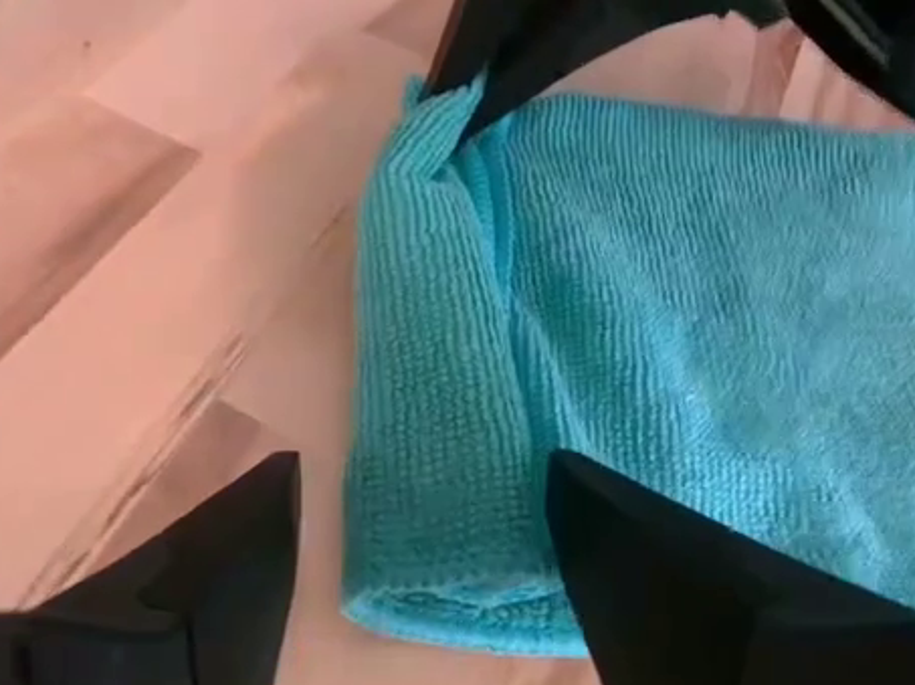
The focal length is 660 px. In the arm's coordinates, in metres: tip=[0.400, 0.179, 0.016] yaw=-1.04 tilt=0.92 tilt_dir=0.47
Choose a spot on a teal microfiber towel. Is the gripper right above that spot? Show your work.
Teal microfiber towel: at (683, 291)
Where the gripper would land: (424, 486)
Offset right in the picture ≈ 0.068 m
Offset up in the picture ≈ 0.056 m
Picture right, in the arm's axes = (cos(yaw), sin(yaw)) = (cos(-1.04), sin(-1.04)) = (0.506, -0.862)
Picture up, in the arm's axes = (-sin(yaw), cos(yaw)) = (0.862, 0.506)
Move = offset right × picture right + offset up × picture up = 0.068 × (0.506, -0.862) + 0.056 × (0.862, 0.506) = (0.083, -0.030) m
Target = tip + move = (0.400, 0.179) + (0.083, -0.030) = (0.483, 0.149) m
Length of the move = √(0.083² + (-0.030)²) = 0.088 m
Lined up (within 0.02 m)? 0.088 ≥ 0.02, so no
